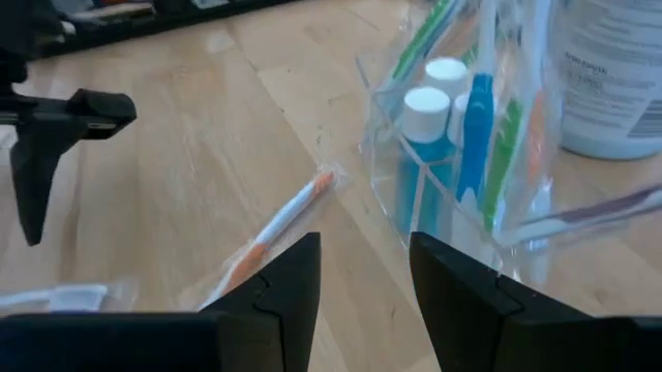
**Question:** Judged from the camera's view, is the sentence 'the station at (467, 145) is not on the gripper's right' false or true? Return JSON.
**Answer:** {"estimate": "false"}

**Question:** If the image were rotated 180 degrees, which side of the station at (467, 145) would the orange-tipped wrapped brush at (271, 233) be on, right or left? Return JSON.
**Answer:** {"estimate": "right"}

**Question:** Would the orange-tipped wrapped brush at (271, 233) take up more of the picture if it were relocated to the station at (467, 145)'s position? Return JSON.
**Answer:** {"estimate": "yes"}

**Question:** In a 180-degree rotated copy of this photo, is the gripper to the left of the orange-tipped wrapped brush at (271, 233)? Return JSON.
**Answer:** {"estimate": "yes"}

